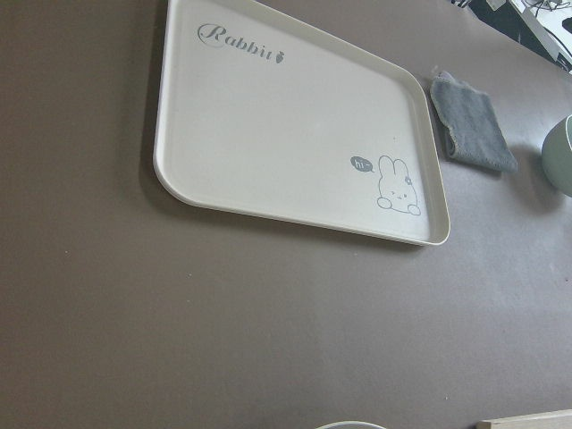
how far the surface at (482,407) from the surface at (399,404) Around 105 millimetres
Estimate the camera's range to the surface at (77,274). Around 249 millimetres
From where this photo was taken, how far away is the surface at (482,407)? Around 388 millimetres
Range to the surface at (324,288)? Around 341 millimetres
Which sits closer to the camera, the surface at (399,404) or the surface at (413,116), in this frame? The surface at (399,404)
Tell me how far it is between the surface at (324,288) and the surface at (508,294). Around 256 millimetres
Check: the surface at (33,100) nearer than 400 millimetres to camera? Yes
Depth to the surface at (508,294), please. Around 470 millimetres
